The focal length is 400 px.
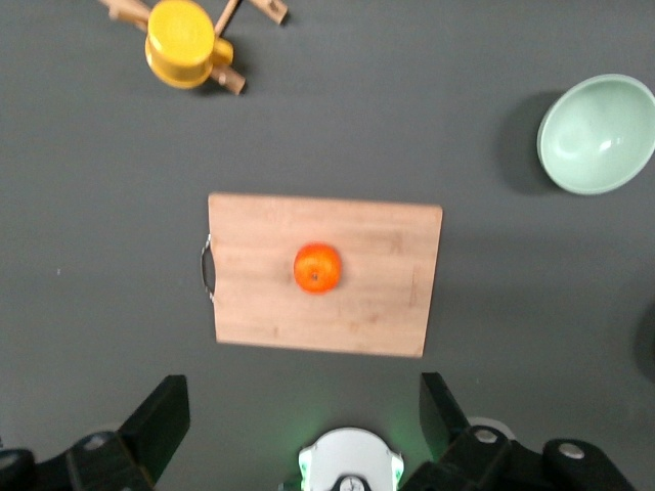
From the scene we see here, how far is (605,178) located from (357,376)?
1.488ft

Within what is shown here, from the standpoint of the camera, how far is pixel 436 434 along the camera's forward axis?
0.127 metres

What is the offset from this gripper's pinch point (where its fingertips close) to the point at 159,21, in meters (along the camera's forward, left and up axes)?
(0.239, 0.166, 0.296)

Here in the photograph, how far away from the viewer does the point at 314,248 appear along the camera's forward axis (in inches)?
21.70

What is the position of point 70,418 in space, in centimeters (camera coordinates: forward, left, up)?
(72.5, 48.0, -31.2)

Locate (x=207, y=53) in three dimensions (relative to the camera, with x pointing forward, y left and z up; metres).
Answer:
(0.429, 0.134, 0.214)

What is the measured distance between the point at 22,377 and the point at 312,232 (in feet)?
1.962

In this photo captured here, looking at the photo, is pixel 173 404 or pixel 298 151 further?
pixel 298 151

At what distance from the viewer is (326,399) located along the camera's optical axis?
0.672 meters

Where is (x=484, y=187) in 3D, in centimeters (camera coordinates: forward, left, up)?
(54.7, -21.3, 8.6)

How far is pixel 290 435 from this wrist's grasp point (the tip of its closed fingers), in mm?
603

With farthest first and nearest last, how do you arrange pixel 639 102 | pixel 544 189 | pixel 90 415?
pixel 90 415 > pixel 544 189 > pixel 639 102

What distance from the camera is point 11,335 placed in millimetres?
675

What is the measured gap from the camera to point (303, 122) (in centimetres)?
53.6

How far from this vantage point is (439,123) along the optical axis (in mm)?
525

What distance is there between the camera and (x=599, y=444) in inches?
26.34

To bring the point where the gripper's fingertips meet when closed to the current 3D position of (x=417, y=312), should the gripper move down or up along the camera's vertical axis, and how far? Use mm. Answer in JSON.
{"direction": "down", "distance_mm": 32}

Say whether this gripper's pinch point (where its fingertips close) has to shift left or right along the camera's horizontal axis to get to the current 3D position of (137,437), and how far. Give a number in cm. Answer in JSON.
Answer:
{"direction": "left", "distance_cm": 4.6}

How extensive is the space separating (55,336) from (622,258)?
35.65 inches

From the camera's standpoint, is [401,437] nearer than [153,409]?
No

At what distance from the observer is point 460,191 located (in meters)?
0.552

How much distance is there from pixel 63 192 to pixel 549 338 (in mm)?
771

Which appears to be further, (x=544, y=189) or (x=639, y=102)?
(x=544, y=189)

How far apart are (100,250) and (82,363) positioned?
0.729 feet

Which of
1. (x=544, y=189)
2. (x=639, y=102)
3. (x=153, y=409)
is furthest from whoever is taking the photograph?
(x=544, y=189)

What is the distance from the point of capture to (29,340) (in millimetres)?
675

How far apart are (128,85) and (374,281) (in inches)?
17.20
